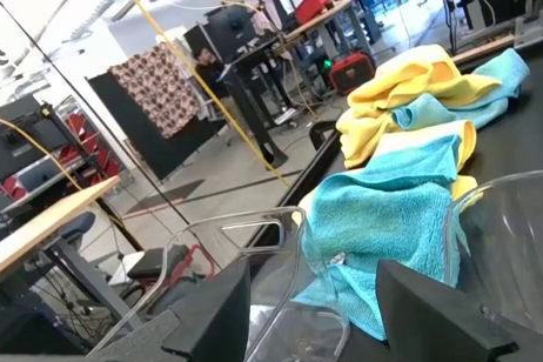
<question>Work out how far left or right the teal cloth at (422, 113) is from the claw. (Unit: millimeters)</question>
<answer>161 millimeters right</answer>
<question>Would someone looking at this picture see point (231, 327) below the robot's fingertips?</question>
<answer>yes</answer>
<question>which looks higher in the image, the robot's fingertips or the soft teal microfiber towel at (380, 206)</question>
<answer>the soft teal microfiber towel at (380, 206)</answer>
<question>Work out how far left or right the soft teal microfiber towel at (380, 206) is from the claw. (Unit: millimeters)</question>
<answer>77 millimeters right</answer>
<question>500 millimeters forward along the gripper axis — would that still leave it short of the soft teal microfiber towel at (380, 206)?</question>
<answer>no</answer>
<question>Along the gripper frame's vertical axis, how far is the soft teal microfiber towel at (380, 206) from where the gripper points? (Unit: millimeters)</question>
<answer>52 millimeters down</answer>
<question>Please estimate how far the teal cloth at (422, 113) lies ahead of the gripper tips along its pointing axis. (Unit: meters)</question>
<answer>about 0.382 meters</answer>
